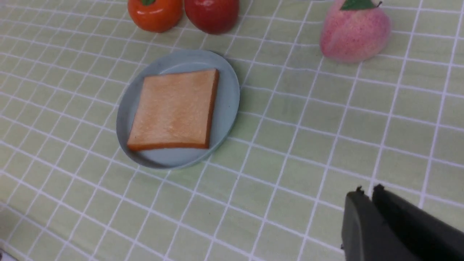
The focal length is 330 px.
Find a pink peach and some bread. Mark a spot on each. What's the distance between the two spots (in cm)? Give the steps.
Pink peach: at (356, 29), depth ≈ 36.3 cm
Bread: at (171, 125), depth ≈ 44.7 cm
Offset across the image ≈ 24.4 cm
Depth offset = 44.7 - 36.3 = 8.4 cm
Distance = √(offset across the image² + depth offset²) = √(24.4² + 8.4²) = 25.8 cm
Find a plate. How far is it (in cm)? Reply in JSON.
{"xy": [184, 61], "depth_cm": 50.3}
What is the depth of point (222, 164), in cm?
41.6
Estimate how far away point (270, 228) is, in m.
0.362
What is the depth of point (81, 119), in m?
0.534
